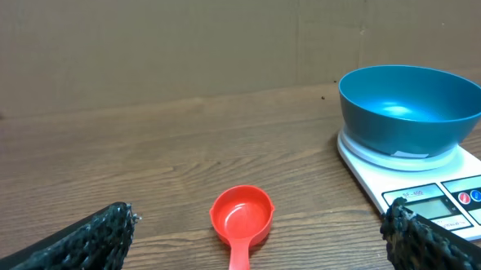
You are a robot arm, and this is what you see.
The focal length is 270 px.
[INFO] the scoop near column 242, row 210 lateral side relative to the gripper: left
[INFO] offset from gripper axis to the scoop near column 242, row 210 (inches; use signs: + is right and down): (-1, 6)
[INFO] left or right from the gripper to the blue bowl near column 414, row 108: right
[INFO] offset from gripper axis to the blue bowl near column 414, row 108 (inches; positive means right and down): (9, 3)
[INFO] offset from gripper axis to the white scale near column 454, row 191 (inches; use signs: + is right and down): (8, 5)
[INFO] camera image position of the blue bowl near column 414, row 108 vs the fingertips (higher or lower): higher
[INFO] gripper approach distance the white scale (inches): 6
